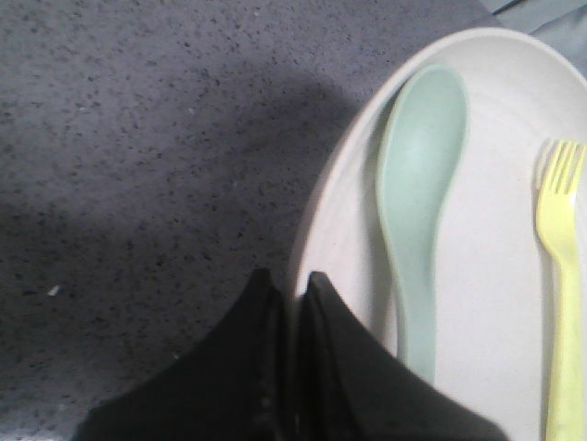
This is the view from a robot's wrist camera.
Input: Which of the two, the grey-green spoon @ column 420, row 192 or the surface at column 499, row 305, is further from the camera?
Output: The surface at column 499, row 305 is further.
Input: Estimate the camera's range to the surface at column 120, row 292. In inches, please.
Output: Close to 7.8 in.
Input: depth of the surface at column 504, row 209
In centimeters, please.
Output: Around 20.9 cm.
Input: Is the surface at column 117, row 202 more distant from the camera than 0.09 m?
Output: yes
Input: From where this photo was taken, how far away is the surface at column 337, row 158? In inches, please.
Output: 4.9 in.
